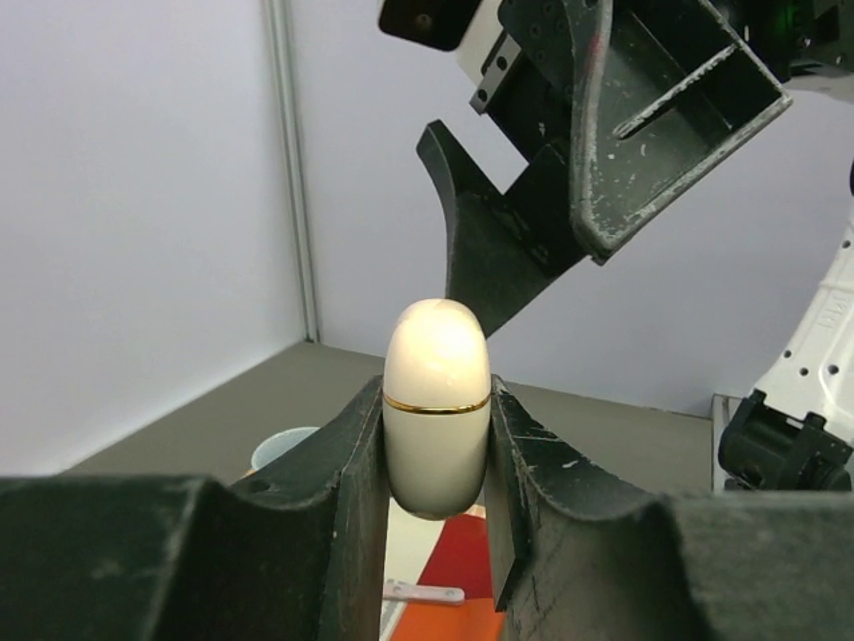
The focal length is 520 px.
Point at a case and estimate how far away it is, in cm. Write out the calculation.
Pixel: (437, 393)
Opposite edges: (437, 299), (437, 520)
Span in the image = 520 - 299 = 221 px
True span: about 4.8 cm
Distance = focal length * true span / span in the image = 520 * 4.8 / 221 = 11.3 cm
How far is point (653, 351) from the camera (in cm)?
76.9
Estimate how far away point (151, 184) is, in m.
0.717
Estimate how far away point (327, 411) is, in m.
0.751
